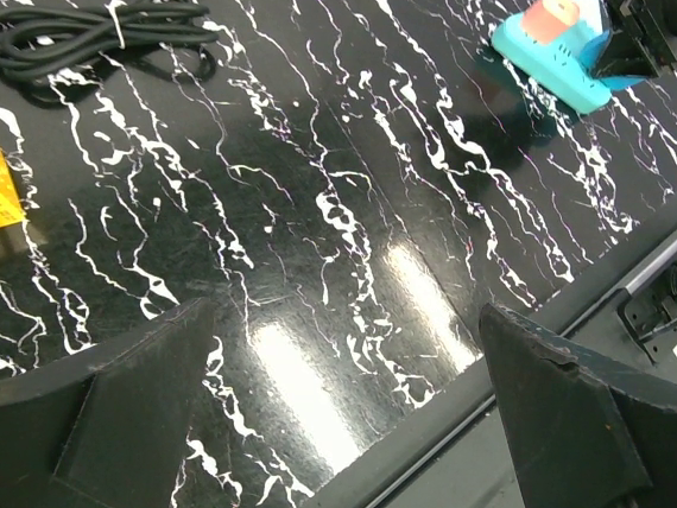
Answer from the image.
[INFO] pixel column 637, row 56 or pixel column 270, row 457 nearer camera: pixel column 270, row 457
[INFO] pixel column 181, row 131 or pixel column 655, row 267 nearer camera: pixel column 181, row 131
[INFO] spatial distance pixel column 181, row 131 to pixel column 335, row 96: 15 centimetres
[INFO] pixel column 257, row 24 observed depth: 44 centimetres
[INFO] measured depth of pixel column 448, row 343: 41 centimetres
